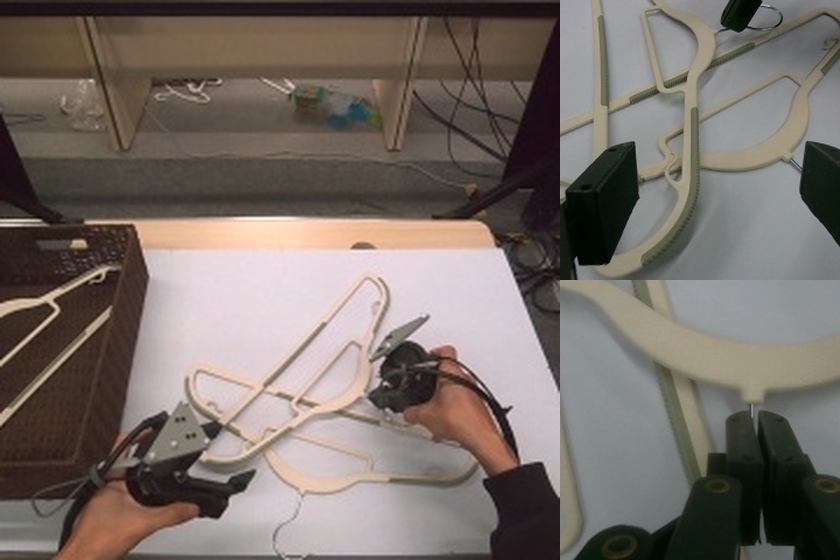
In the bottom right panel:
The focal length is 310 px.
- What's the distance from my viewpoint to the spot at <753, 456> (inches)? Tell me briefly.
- The range from the camera to the spot at <753, 456> is 3.0 inches.
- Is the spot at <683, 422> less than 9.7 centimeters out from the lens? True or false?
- False
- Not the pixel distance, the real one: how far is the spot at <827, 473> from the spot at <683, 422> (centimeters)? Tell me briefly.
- The distance from the spot at <827, 473> to the spot at <683, 422> is 6.1 centimeters.
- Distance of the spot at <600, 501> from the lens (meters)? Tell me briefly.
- From the viewpoint of this photo, the spot at <600, 501> is 0.125 meters away.
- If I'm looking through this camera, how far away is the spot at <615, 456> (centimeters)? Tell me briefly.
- From where the picture was taken, the spot at <615, 456> is about 12.7 centimeters away.
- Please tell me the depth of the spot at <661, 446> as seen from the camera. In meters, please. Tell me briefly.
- The spot at <661, 446> sits 0.126 meters from the camera.
